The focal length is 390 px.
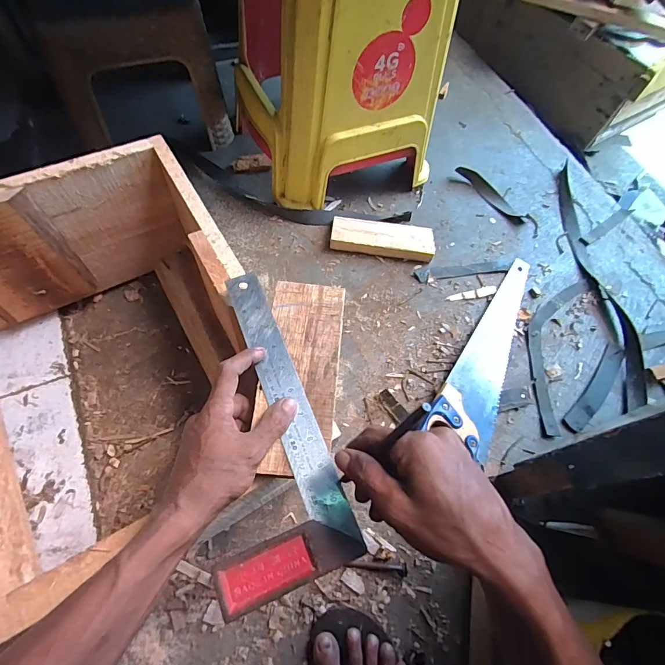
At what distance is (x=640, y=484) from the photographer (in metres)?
0.568

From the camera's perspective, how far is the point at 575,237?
83.7 cm

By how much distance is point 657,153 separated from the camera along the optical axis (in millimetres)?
1223

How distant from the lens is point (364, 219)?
0.809m

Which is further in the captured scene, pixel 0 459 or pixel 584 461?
pixel 0 459

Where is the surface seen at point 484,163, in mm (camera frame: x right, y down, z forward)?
(366, -406, 939)

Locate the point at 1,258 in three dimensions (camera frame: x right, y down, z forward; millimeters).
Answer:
(-449, -100, 530)

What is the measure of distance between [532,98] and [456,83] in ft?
1.035

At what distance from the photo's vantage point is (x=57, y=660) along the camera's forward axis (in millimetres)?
235

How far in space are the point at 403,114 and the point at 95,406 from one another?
2.397 ft

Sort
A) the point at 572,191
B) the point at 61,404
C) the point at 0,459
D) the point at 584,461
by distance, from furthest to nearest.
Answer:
the point at 572,191 → the point at 61,404 → the point at 0,459 → the point at 584,461

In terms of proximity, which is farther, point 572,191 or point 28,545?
point 572,191

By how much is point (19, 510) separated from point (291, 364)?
454mm

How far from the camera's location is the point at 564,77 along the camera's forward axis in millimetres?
1091

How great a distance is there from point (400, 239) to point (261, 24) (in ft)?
1.652

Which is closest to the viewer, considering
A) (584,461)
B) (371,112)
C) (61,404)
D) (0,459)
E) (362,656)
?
(584,461)

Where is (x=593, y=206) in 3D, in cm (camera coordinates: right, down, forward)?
(58.7, -28.4, 87.9)

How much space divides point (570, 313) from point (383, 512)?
2.182ft

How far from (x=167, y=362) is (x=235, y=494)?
0.408 m

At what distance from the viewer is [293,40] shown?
57.5 cm

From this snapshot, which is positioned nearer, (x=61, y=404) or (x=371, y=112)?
(x=61, y=404)

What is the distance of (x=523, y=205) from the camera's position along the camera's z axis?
0.876 m

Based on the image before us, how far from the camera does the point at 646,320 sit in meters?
0.756
